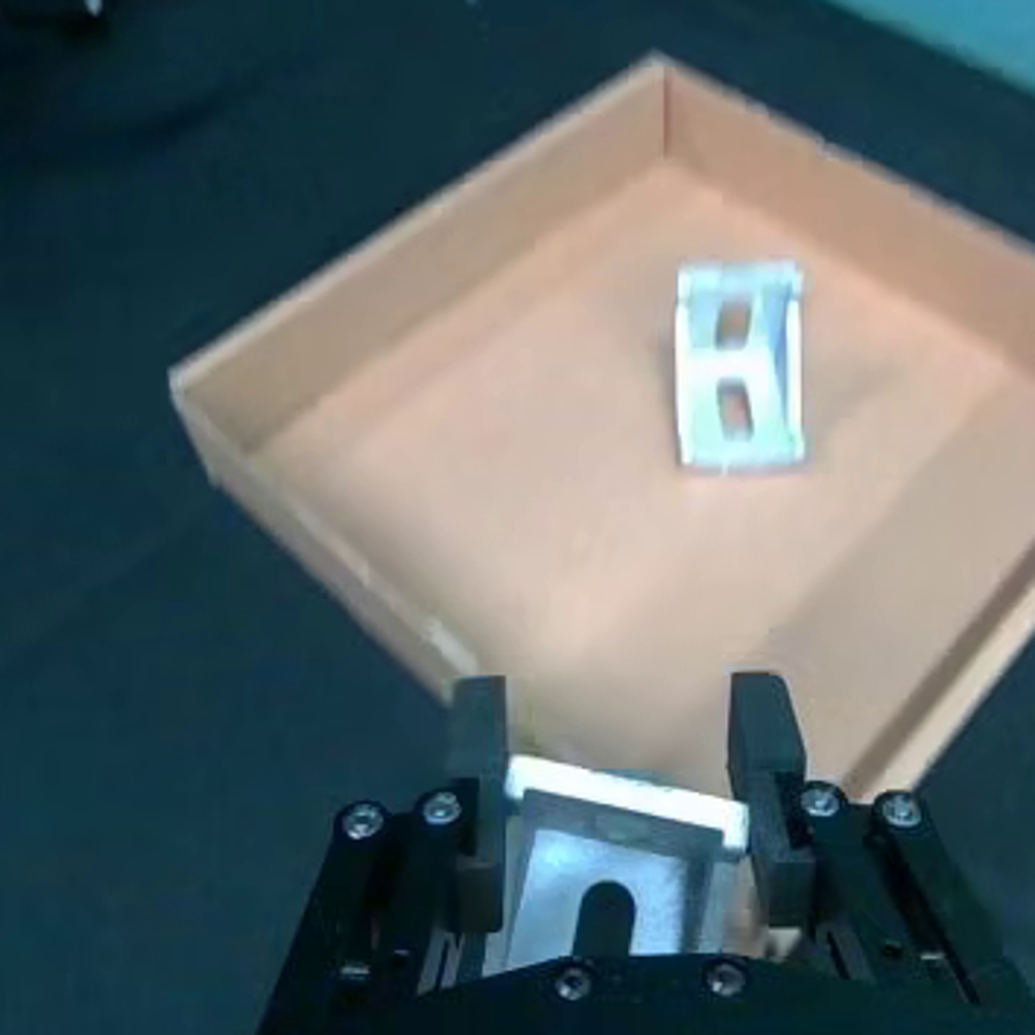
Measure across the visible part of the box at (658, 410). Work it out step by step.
True size ≈ 20.3 cm
Opposite edges: (379, 234), (1024, 641)
Size in pixels = √((1024 - 379)² + (641 - 234)²) = 763 px
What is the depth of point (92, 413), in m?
0.353
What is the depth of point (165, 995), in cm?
24.6
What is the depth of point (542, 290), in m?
0.379
